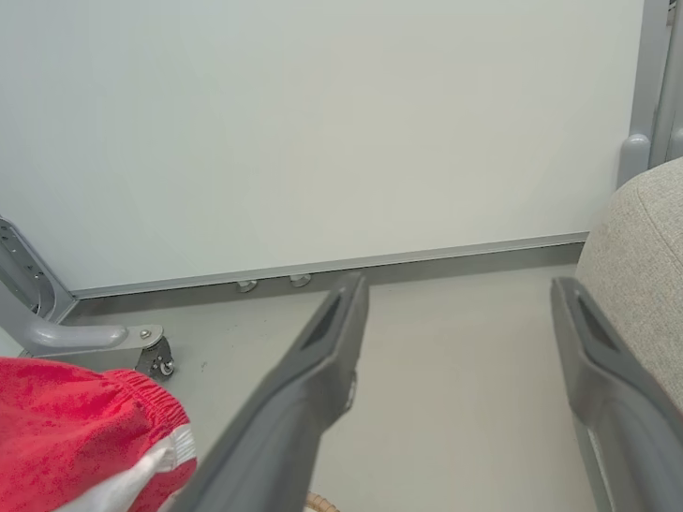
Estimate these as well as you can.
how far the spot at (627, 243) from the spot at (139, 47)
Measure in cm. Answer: Somewhere around 59.8 cm.
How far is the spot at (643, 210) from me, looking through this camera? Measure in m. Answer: 0.311 m.
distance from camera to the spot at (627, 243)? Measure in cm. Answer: I'd estimate 30.9 cm.
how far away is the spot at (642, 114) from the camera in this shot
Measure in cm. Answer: Roughly 54.1 cm from the viewpoint.
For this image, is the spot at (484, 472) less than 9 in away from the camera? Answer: no
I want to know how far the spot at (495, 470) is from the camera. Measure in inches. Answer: 19.9 in, roughly.
